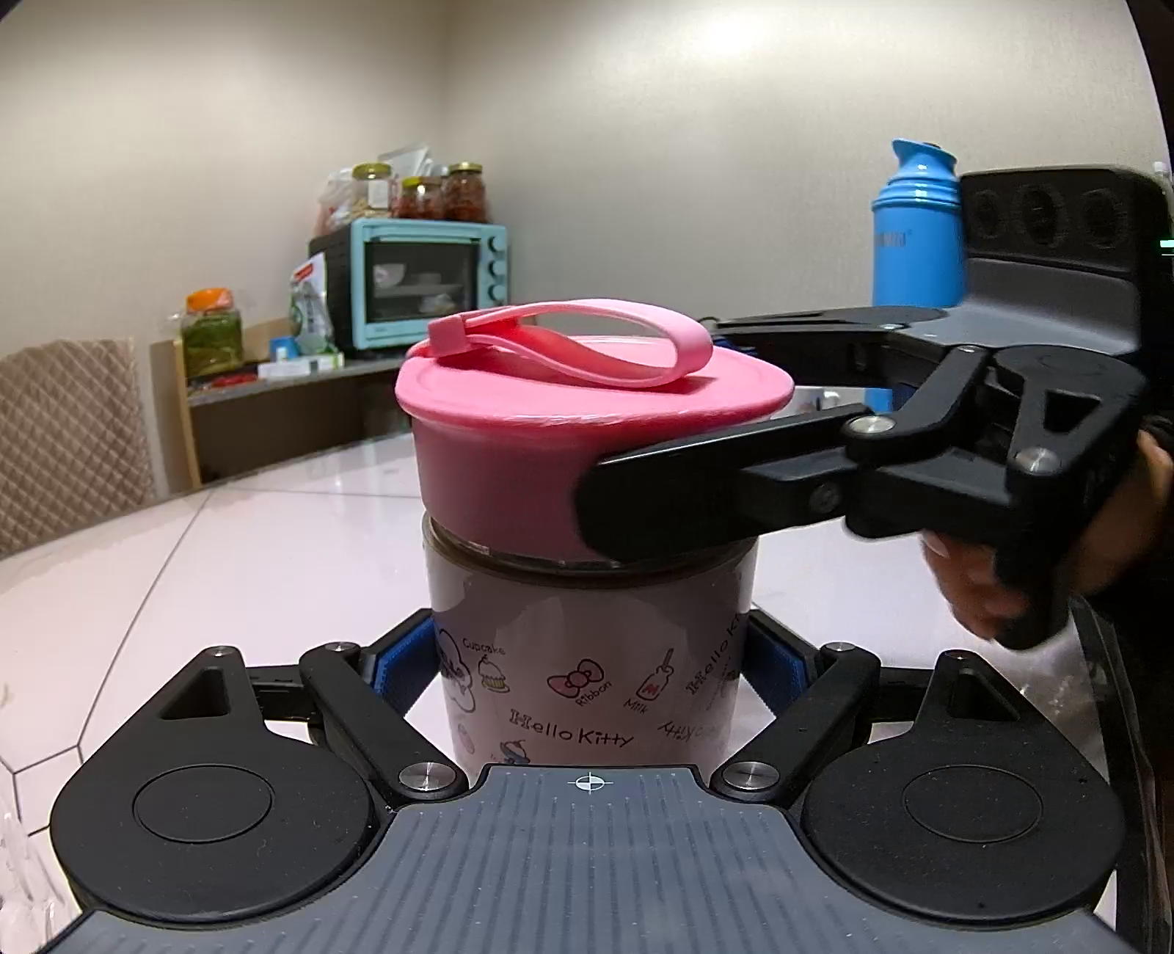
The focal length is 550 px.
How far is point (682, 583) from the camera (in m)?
0.092
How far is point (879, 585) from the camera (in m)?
0.298
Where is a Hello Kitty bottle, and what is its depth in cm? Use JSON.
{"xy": [572, 657], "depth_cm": 9.4}
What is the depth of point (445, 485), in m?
0.092
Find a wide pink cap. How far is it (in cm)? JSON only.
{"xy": [515, 405], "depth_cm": 8.5}
